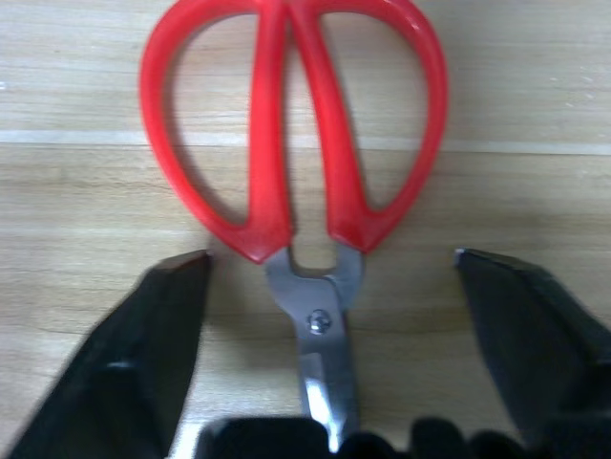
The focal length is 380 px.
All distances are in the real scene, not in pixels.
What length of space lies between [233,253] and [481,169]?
0.251 ft

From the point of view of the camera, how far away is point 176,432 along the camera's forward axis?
0.076 meters

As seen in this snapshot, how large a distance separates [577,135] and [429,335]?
77 millimetres

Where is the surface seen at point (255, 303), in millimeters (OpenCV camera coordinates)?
(-13, 19, 103)

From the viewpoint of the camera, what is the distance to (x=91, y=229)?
109mm

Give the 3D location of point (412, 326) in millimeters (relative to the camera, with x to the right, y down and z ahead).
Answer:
(29, 25, 101)

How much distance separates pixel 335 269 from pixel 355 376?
0.029 m

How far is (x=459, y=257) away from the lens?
105 mm

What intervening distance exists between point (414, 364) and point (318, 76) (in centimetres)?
8.6

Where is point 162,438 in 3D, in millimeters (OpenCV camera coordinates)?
(-26, 38, 70)

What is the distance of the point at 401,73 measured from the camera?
4.53 inches

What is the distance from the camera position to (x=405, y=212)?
0.348 feet

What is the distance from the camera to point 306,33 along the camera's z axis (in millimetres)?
113

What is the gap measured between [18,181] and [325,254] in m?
0.095

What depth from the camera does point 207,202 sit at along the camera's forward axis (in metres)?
0.110

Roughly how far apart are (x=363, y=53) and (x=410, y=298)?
0.076 m

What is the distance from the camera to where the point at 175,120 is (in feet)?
0.378

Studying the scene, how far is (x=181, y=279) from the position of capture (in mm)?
81
